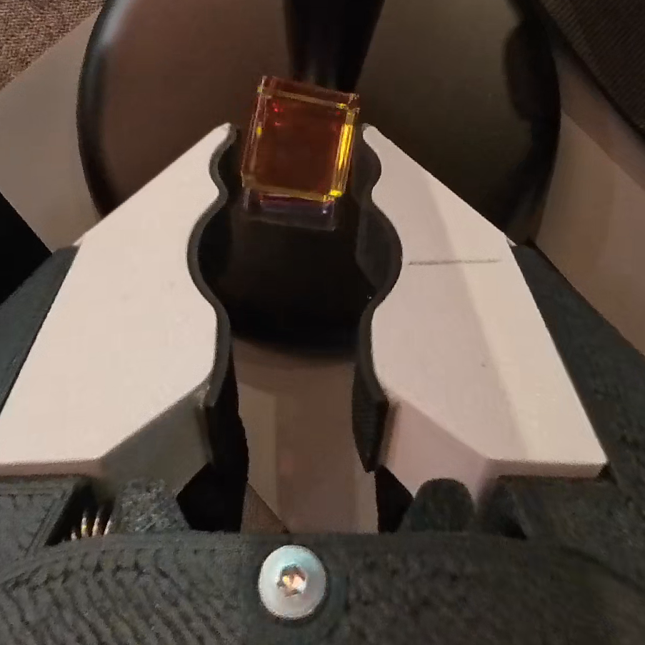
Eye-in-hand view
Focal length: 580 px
[request] the depth at the surface at (98, 528)? (Unit: centimeters) Digits only.
[reply] 7.2
[request] What's the range from the camera to the surface at (18, 568)? (Unit: centimeters) Digits only.
[reply] 5.7
[request] What's the z-distance of the surface at (520, 161) from the camera? (Unit: centimeters) Digits only.
[reply] 26.9
[request] Please tell me the depth of the surface at (123, 416) as seen from the camera. (Unit: centimeters) Digits only.
[reply] 7.2
[request] What's the depth of the surface at (289, 563) in this frame? (Unit: centimeters) Digits only.
[reply] 5.9
[request] What is the distance between the surface at (123, 416) and the surface at (520, 161), measured point to point? (Unit: centimeters) Digits only.
[reply] 24.7
